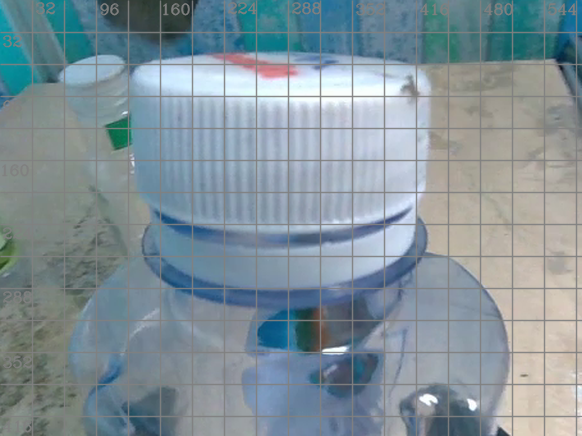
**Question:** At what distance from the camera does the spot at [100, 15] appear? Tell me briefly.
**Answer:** I'd estimate 0.720 m.

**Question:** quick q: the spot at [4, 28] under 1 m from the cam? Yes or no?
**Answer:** yes

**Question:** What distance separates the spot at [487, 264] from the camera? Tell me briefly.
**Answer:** It's about 0.352 m away.

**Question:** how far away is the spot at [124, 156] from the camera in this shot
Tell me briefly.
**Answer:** 0.318 m.

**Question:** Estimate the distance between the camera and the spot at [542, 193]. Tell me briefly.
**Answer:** Depth: 0.399 m.

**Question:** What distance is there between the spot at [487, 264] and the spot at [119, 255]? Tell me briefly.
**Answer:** My estimate is 0.289 m.

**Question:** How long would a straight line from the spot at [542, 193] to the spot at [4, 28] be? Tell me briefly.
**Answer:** That's roughly 0.723 m.

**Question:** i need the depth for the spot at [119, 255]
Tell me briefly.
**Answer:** Estimated at 0.415 m.

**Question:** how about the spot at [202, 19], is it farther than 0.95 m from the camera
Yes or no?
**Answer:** no

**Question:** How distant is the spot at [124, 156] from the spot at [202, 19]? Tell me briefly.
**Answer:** 0.434 m or so.

